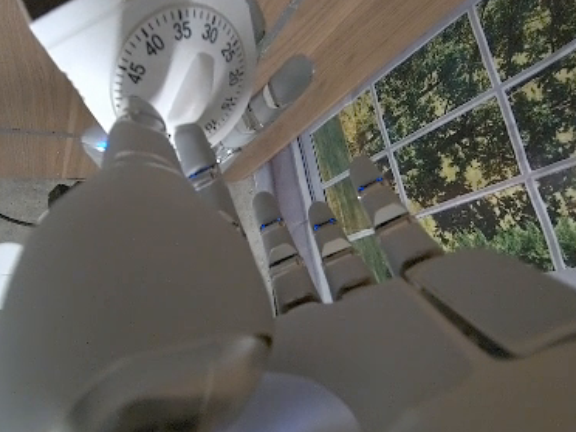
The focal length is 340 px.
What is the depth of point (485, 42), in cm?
53.0
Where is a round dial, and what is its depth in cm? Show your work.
Pixel: (183, 62)
Edge pixels: (122, 50), (243, 83)
Size in pixels = sqrt((243 - 122)**2 + (83 - 50)**2) = 125 px
Physical size ~ 5.8 cm
Distance from the camera = focal length * physical size / size in pixels = 340 * 5.8 / 125 = 15.8 cm
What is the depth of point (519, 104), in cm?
50.2
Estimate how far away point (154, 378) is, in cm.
4.9
